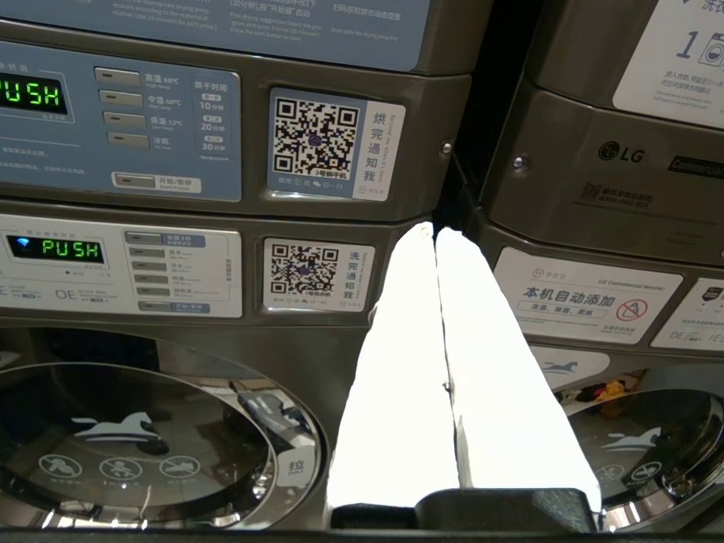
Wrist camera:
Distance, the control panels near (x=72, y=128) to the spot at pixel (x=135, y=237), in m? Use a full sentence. The real-world distance between the control panels near (x=72, y=128) and the spot at pixel (x=135, y=237) is approximately 0.098 m.
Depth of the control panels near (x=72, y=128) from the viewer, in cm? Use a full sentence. In camera coordinates, the control panels near (x=72, y=128) has a depth of 35.7 cm.
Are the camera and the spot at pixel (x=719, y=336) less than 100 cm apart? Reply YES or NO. YES
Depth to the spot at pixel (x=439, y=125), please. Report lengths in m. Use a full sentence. The spot at pixel (x=439, y=125) appears at a camera distance of 0.391 m.
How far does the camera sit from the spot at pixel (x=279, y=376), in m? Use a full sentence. The distance from the camera to the spot at pixel (x=279, y=376) is 0.566 m.
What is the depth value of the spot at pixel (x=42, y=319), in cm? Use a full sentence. From the viewpoint of this photo, the spot at pixel (x=42, y=319) is 47.4 cm away.
